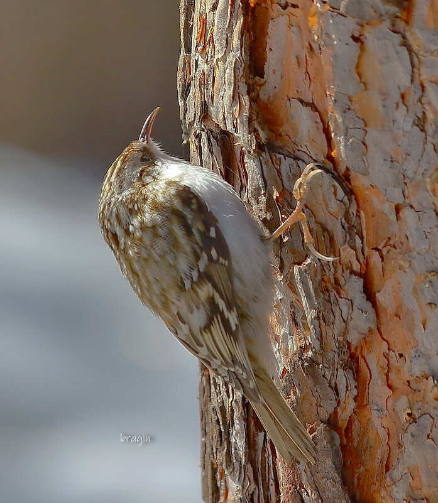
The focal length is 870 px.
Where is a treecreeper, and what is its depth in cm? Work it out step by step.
Position in the image: (204, 271)
Edges: (131, 143), (312, 462)
Size in the image = √((312 - 131)² + (462 - 143)²) = 367 px
True size ≈ 11.3 cm
Distance = focal length × true size / size in the image = 870 × 11.3 / 367 = 26.8 cm
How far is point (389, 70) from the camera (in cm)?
22.1
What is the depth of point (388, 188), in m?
0.232
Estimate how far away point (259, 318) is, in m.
0.274
